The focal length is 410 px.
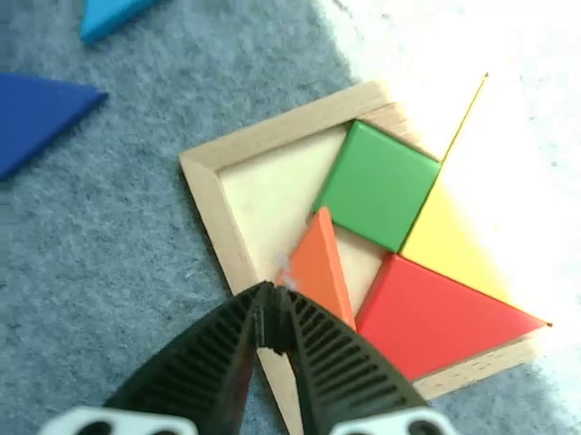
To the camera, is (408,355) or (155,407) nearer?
(155,407)

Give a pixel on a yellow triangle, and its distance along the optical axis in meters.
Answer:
(449, 237), 0.151 meters

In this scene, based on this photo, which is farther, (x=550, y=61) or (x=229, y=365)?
(x=550, y=61)

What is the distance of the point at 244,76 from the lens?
14.6 centimetres

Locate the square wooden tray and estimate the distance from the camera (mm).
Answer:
[207, 207], 146 mm

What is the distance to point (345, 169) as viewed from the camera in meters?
0.144

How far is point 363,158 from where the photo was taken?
0.472 ft

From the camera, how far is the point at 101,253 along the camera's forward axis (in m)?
0.151

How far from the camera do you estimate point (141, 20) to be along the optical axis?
0.460 feet

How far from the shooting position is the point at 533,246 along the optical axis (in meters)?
0.164

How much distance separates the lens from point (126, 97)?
0.144 m

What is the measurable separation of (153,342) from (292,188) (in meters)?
0.079

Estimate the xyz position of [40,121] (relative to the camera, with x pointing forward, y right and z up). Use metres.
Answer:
(0.135, -0.086, 0.032)

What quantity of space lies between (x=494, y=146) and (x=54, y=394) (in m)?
0.191

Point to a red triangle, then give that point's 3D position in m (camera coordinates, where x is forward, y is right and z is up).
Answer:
(436,313), at (0.154, 0.051, -0.036)

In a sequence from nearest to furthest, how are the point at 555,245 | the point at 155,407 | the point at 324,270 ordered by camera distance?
1. the point at 155,407
2. the point at 324,270
3. the point at 555,245

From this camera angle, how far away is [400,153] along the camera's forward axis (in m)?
0.145

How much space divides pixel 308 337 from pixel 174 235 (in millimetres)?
75

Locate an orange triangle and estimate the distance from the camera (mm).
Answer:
(320, 265), 141 mm

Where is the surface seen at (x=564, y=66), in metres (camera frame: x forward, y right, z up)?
(0.153, 0.099, 0.057)

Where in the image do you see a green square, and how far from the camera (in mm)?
(377, 184), 146 mm
